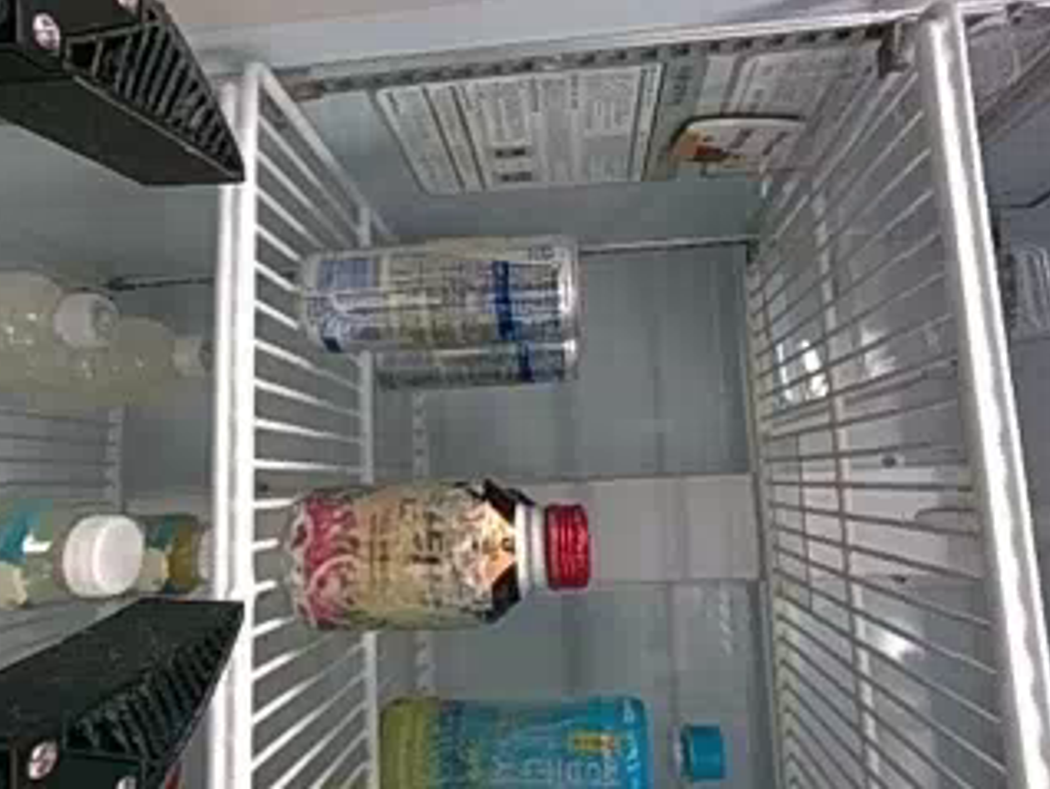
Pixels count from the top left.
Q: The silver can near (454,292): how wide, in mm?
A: 50mm
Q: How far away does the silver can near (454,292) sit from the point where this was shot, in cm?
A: 33.5cm
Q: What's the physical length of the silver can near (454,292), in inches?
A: 5.1in
